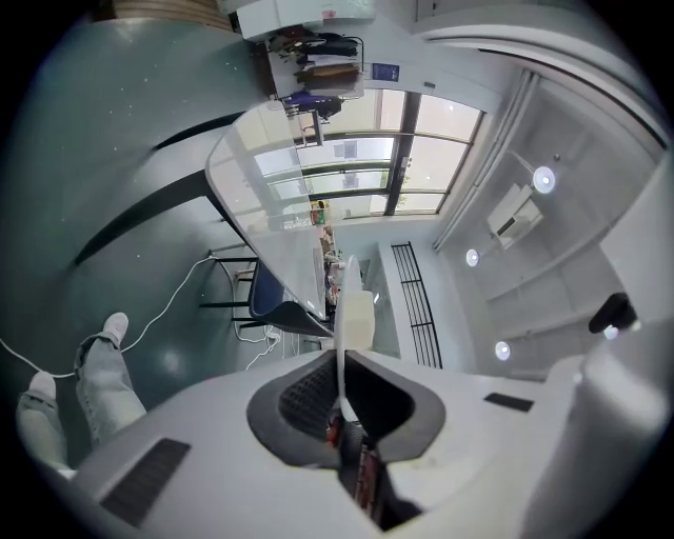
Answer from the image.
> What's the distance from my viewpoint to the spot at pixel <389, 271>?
5.58 m
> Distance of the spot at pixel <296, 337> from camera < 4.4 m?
Yes
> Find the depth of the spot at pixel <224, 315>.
1.03 m
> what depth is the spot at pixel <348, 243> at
5.81 m
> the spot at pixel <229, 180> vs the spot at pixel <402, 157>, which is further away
The spot at pixel <402, 157>
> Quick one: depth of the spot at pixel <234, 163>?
0.24 m
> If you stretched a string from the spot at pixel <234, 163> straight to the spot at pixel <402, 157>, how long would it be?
4.41 m
